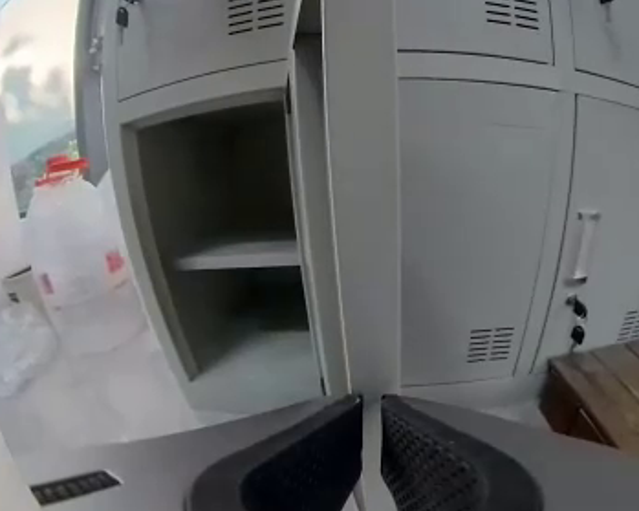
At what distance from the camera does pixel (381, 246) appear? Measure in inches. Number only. 3.4
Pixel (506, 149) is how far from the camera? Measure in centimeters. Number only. 25.0
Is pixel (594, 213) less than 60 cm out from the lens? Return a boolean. true
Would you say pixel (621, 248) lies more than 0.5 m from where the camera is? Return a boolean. false
